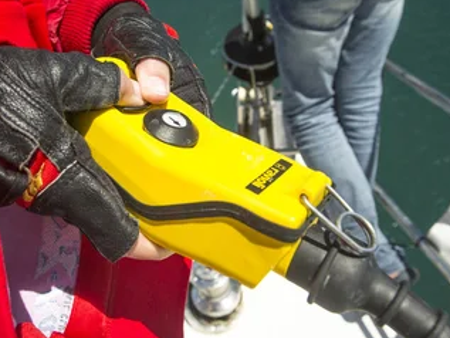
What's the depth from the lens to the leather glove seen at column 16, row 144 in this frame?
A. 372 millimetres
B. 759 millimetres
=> A
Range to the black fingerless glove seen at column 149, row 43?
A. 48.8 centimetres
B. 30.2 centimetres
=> A
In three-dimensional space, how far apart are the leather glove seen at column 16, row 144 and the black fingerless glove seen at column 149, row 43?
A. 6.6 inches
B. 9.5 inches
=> A
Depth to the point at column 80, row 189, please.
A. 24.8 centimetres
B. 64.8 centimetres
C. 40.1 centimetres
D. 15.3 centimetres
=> C
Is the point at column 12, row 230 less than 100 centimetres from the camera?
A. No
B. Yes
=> B
